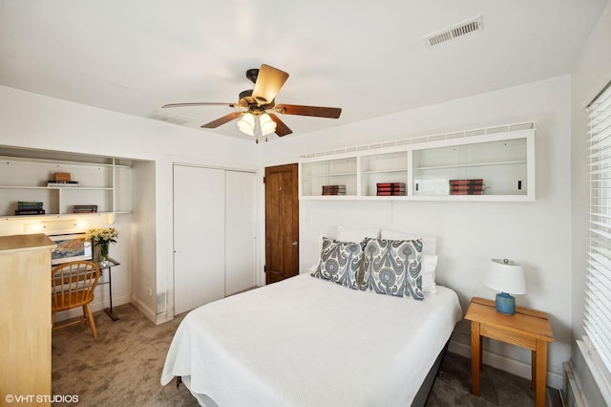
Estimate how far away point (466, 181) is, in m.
2.37
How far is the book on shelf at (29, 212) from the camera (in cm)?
285.9
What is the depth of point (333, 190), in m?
3.30
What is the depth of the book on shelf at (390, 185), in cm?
276.8
